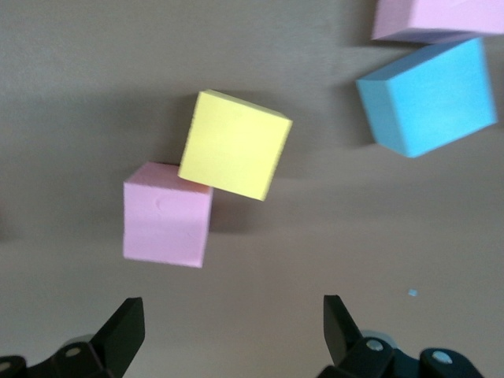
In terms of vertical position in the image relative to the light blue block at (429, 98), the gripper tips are further down.
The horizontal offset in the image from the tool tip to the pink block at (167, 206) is 5.1 centimeters left.
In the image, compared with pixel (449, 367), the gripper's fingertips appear higher.
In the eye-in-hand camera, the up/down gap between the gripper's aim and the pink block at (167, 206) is 4.1 centimeters up.
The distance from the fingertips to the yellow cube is 10.3 centimeters.
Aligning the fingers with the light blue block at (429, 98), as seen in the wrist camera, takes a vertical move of 11.6 centimeters up.
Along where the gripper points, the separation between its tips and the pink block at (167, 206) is 6.3 centimeters.
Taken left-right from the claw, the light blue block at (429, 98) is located 13.1 centimeters right.
